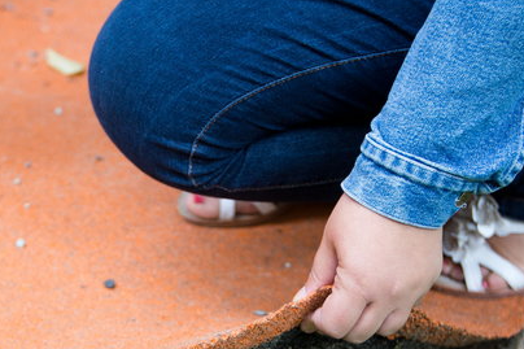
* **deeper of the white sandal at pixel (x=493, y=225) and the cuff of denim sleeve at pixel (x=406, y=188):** white sandal
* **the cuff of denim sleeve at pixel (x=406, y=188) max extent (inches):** 3.7
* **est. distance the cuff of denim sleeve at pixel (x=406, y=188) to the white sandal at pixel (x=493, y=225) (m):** 0.303
